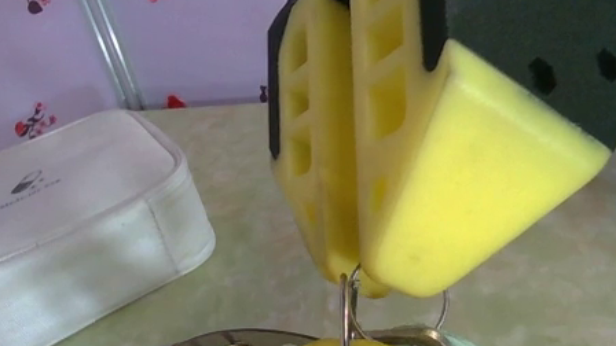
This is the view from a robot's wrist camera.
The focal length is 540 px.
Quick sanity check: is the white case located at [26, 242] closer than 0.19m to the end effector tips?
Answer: no
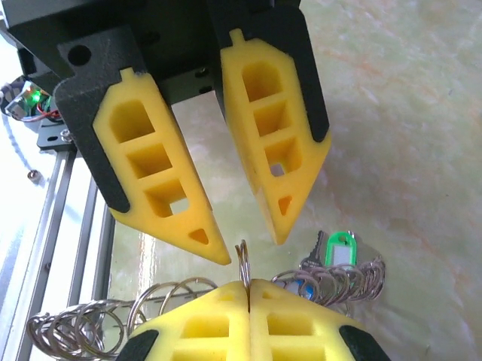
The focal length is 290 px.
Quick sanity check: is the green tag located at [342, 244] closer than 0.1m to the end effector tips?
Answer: no
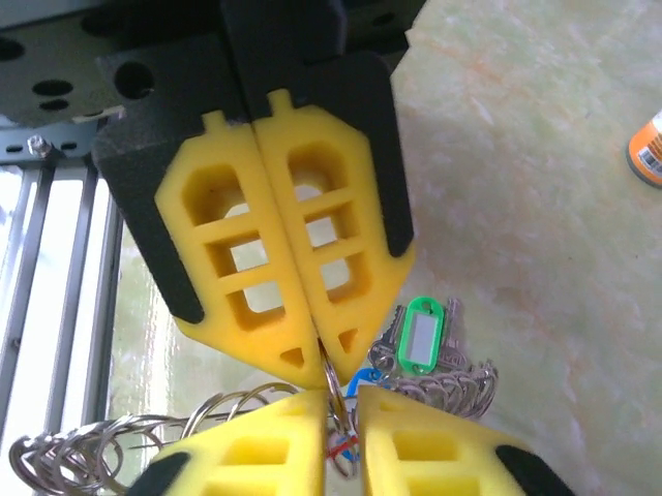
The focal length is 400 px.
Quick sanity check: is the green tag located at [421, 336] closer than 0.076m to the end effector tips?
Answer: no
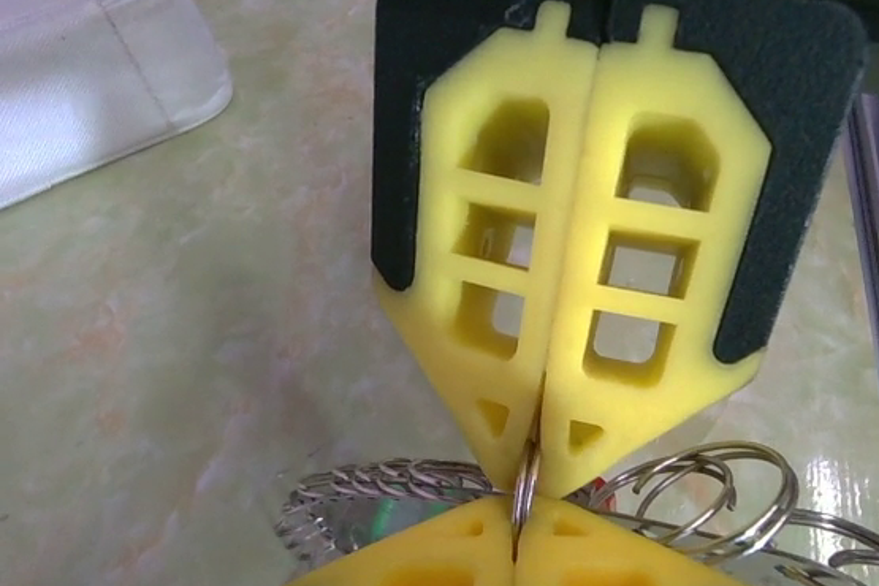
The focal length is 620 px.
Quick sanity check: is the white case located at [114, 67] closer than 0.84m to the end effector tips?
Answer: yes
